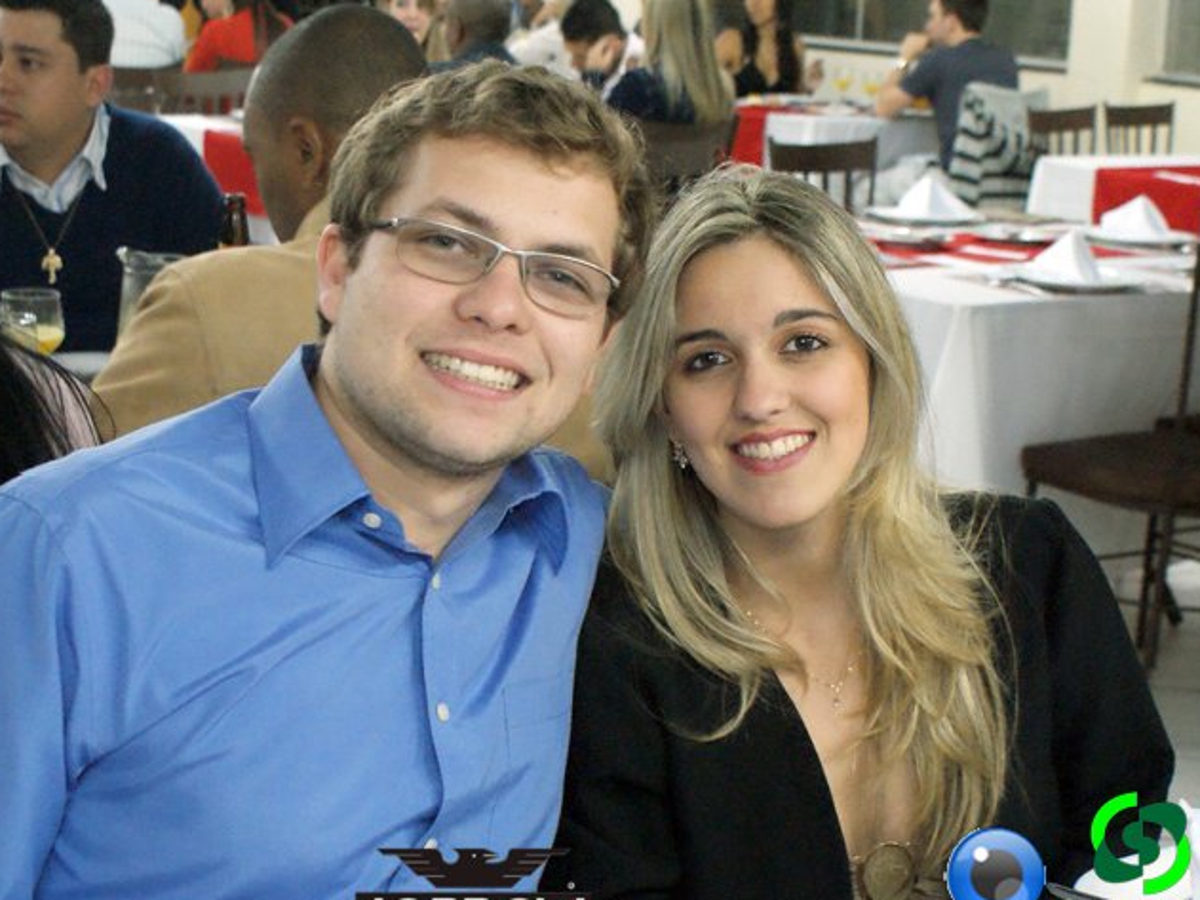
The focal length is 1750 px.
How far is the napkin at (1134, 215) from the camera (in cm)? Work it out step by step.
Edges: (1096, 227), (1170, 227)
Real size ≈ 16.8 cm
Size in pixels = 1170 - 1096 = 74 px
Depth = focal length × real size / size in pixels = 1750 × 16.8 / 74 = 397.3 cm
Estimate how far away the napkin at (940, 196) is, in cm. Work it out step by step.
Edges: (894, 211), (977, 211)
Real size ≈ 20.2 cm
Size in pixels = 977 - 894 = 83 px
Depth = focal length × real size / size in pixels = 1750 × 20.2 / 83 = 425.9 cm
